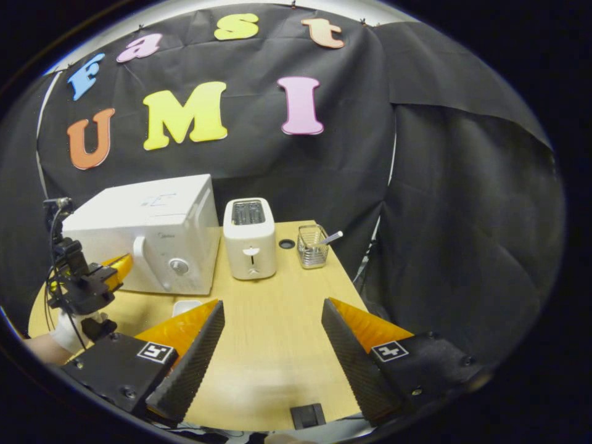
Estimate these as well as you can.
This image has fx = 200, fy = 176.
- depth from camera for the white toaster near (x=250, y=237)
(Unit: inches) Return JSON.
- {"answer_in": 16.9}
- Would you say pixel (x=143, y=275) is behind pixel (x=422, y=248), depth-wise, from the camera's view? Return JSON.
- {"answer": false}
- the depth at pixel (x=259, y=108) (inches)? Return JSON.
- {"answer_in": 26.0}
